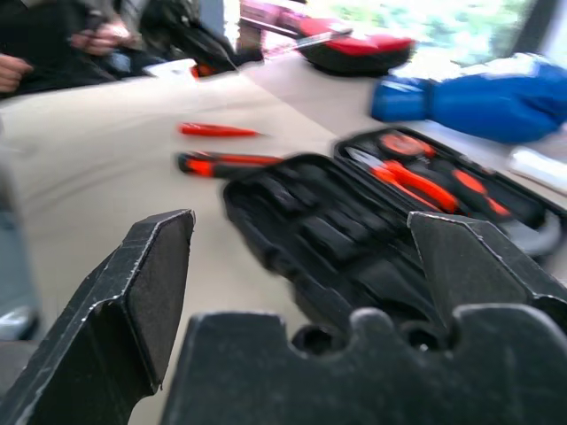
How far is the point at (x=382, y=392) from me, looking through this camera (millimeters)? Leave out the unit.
42

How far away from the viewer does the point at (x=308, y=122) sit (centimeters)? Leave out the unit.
50.6

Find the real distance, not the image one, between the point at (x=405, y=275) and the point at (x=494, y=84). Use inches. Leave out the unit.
11.9

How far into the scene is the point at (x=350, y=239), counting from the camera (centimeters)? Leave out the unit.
29.7

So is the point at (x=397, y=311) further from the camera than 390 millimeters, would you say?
no

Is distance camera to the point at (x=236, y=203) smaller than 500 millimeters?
yes

